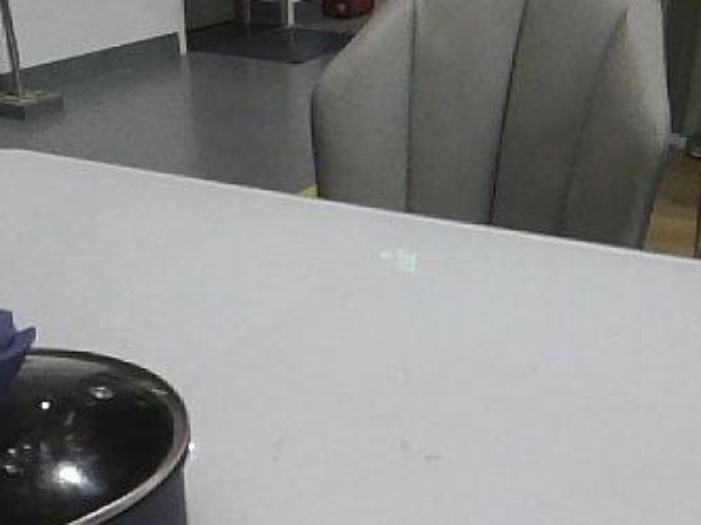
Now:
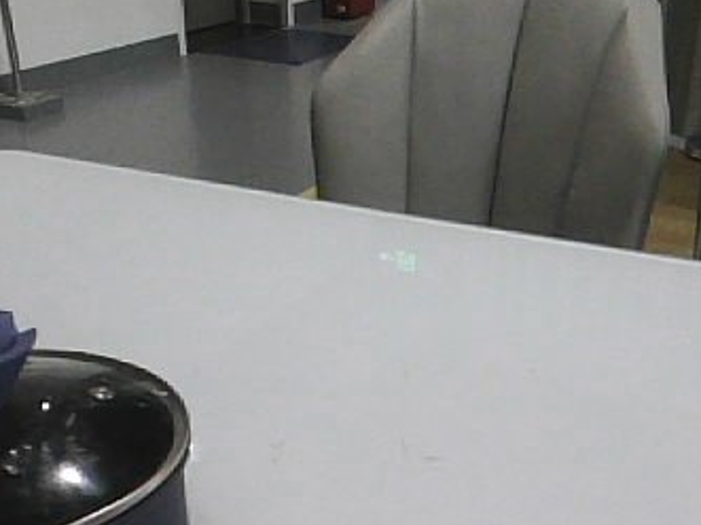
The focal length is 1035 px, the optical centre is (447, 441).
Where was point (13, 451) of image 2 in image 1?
[12, 451]
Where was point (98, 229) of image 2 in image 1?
[98, 228]
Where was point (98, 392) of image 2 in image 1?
[97, 391]
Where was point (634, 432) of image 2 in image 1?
[634, 432]
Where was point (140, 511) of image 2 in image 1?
[139, 510]
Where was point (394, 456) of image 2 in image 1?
[394, 455]
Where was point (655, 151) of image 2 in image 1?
[655, 150]
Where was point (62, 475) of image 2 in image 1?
[61, 474]
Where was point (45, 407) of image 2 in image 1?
[44, 406]
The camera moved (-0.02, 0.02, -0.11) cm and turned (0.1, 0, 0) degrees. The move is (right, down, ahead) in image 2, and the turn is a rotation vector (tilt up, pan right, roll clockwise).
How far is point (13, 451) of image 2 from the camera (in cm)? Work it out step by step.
Same point in image 1: (12, 451)
Lens distortion: small
Without the rotation = (12, 451) rotated by (-0.1, 0, 0) degrees = (12, 453)
Shift in y = 453 - 451 = 2 px, too small to triangulate
Estimated depth ≈ 40.5 cm
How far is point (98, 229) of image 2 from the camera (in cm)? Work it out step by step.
Same point in image 1: (98, 228)
Lens distortion: small
Without the rotation = (98, 228) rotated by (-0.1, 0, 0) degrees = (98, 230)
Shift in y = 230 - 229 = 1 px, too small to triangulate
Estimated depth ≈ 91.3 cm
